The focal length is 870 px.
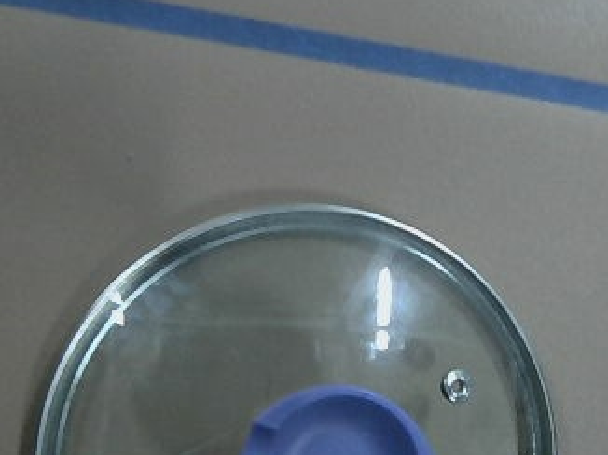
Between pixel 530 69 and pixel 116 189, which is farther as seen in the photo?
pixel 530 69

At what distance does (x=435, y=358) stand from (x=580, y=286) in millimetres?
61

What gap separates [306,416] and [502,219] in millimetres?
111

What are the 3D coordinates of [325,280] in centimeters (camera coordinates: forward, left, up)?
(29.7, -0.7, -1.8)

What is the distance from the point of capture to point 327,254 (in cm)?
29.8

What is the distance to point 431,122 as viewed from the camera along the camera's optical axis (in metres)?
0.307

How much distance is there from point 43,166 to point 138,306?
54 mm

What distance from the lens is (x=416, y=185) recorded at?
30.4 cm

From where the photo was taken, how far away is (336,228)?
0.980ft

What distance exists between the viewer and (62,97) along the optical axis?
29.1 cm

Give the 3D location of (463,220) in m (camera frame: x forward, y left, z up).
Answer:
(0.306, -0.056, 0.002)

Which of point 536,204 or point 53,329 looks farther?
point 536,204

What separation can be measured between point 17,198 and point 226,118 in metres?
0.072

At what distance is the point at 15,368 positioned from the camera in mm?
282

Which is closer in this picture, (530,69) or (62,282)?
(62,282)

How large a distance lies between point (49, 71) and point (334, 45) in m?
0.094

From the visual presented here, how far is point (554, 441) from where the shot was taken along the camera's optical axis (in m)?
0.298

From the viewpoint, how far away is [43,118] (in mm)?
290

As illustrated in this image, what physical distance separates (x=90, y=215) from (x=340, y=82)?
0.095 m

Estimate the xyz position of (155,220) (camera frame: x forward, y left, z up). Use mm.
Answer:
(291, 49, 2)

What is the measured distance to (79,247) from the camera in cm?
28.8
